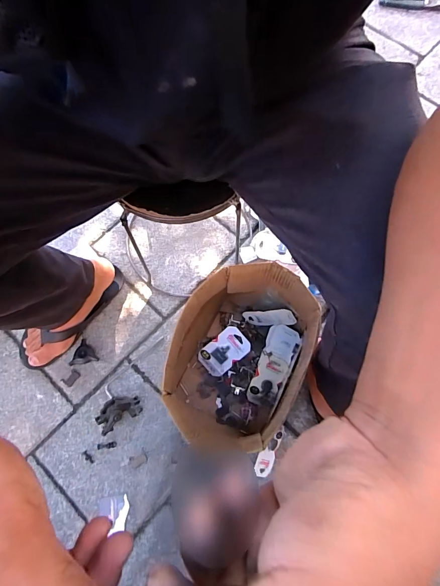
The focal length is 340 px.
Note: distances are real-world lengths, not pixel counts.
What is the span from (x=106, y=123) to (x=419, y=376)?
33.8 centimetres

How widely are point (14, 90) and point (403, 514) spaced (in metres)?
0.416

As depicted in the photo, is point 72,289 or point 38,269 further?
point 72,289

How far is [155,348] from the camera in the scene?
0.725m

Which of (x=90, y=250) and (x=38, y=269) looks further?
(x=90, y=250)

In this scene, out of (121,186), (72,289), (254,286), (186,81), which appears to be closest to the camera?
(186,81)

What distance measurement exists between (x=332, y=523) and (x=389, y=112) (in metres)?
0.287

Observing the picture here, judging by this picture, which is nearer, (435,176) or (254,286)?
(435,176)

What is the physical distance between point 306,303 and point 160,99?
1.287 feet

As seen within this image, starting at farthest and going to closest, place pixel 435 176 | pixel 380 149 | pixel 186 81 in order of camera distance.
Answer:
pixel 380 149, pixel 186 81, pixel 435 176

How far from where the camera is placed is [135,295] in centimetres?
76.0

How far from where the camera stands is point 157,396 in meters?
0.697

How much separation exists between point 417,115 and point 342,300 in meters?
0.160

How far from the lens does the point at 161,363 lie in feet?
2.351

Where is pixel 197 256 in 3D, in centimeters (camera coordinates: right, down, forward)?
(-5.2, -8.3, 78.6)

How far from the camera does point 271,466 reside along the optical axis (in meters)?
0.643

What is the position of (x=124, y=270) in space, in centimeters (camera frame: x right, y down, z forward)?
(-21.5, -5.0, 77.5)

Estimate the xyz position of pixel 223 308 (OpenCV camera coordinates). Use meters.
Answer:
(0.008, 0.034, 0.737)

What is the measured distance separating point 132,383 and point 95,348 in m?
0.109

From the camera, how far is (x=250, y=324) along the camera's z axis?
2.356 ft

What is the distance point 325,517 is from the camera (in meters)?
0.121

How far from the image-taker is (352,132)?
0.907 ft

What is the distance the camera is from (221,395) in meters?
0.681
